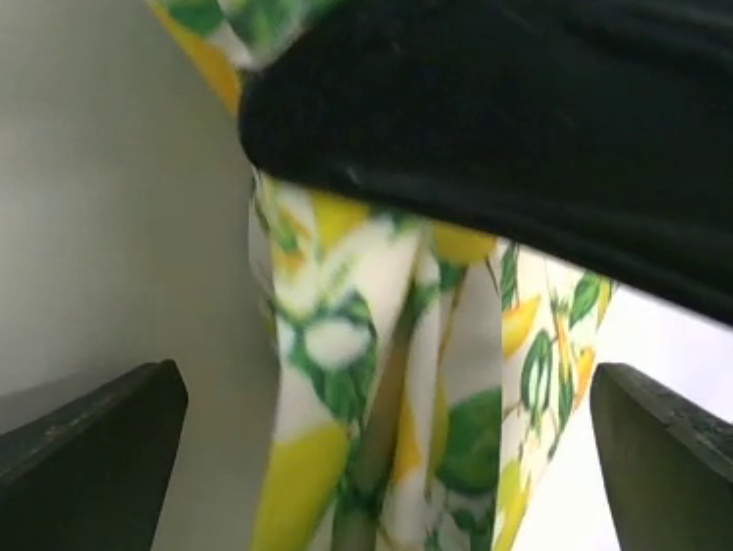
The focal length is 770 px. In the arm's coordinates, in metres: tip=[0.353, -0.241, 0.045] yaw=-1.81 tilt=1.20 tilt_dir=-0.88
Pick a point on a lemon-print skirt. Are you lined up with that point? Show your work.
Lemon-print skirt: at (414, 420)
Going straight down, the gripper lands at: (250, 366)
Gap right in the picture: about -0.023 m (measured in the arm's xy plane; from this camera angle, the point appears right of the landing spot)
Gap up in the picture: about -0.002 m
Picture right, in the arm's axes = (cos(yaw), sin(yaw)) = (cos(-1.81), sin(-1.81)) = (-0.237, -0.972)
Picture up, in the arm's axes = (-sin(yaw), cos(yaw)) = (0.972, -0.237)
Move = gap right * picture right + gap up * picture up = -0.023 * (-0.237, -0.972) + (-0.002) * (0.972, -0.237) = (0.004, 0.023) m
Target = tip + move = (0.353, -0.241) + (0.004, 0.023) = (0.357, -0.218) m
Distance to move = sqrt(0.004^2 + 0.023^2) = 0.023 m
Lined up (within 0.02 m)? 0.023 >= 0.02, so no
